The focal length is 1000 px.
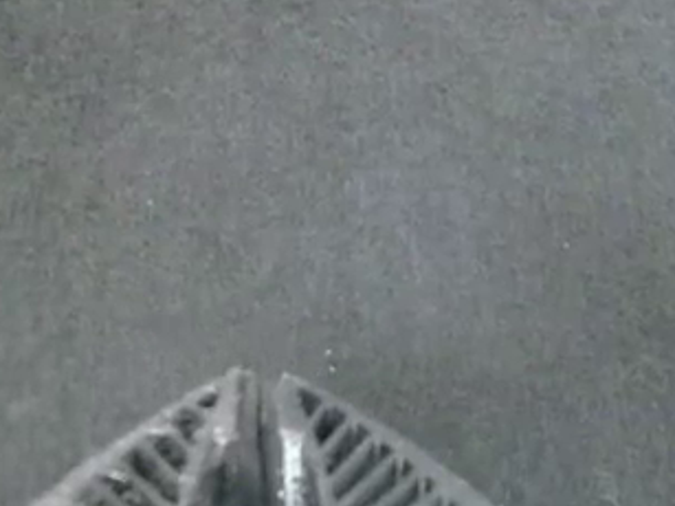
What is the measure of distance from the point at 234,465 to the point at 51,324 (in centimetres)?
5.2

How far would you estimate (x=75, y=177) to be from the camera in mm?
171

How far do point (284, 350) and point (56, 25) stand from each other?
7.2cm

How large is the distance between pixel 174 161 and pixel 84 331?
0.113 feet

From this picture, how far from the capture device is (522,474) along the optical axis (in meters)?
0.17

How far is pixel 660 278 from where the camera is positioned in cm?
19.2

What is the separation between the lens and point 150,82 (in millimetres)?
181

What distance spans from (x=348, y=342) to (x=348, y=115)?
0.145 feet

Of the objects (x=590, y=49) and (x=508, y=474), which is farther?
(x=590, y=49)

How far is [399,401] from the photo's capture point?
0.559 feet

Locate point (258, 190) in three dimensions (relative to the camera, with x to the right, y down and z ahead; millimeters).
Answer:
(-14, -11, 178)

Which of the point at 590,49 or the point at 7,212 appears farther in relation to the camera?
the point at 590,49

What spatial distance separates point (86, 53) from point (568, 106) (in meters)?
0.09

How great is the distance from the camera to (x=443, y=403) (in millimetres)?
172

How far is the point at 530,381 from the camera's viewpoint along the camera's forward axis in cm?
17.8

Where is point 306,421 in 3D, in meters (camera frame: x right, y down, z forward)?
(-0.004, 0.022, 0.128)

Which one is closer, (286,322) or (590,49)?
(286,322)

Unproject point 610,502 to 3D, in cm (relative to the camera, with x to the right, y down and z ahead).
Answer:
(4.7, 4.3, 17.3)

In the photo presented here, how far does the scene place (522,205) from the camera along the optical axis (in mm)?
190

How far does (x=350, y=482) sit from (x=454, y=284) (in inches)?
2.75

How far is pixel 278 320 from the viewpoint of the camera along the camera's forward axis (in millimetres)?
170
